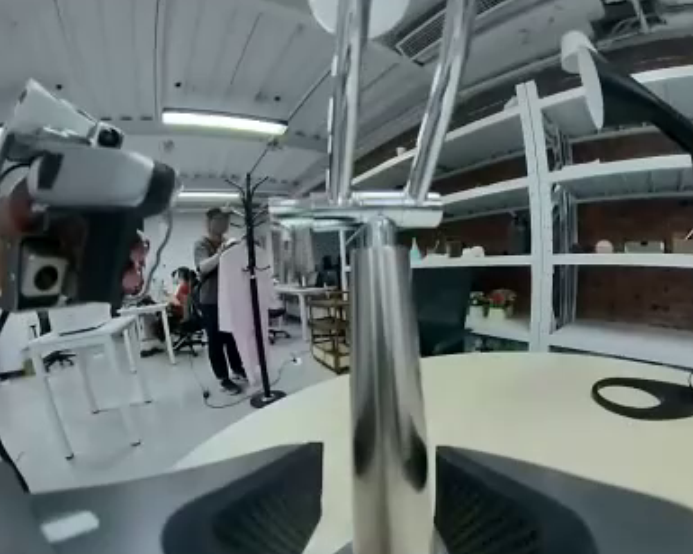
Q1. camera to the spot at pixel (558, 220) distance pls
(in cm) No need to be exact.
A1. 131

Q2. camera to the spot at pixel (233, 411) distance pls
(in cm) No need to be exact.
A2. 184

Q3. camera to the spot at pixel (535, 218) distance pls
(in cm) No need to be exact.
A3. 111

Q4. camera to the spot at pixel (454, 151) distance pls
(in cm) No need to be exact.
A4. 177

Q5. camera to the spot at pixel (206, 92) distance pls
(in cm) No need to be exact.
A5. 228

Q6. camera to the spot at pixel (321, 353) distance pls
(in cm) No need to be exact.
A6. 274

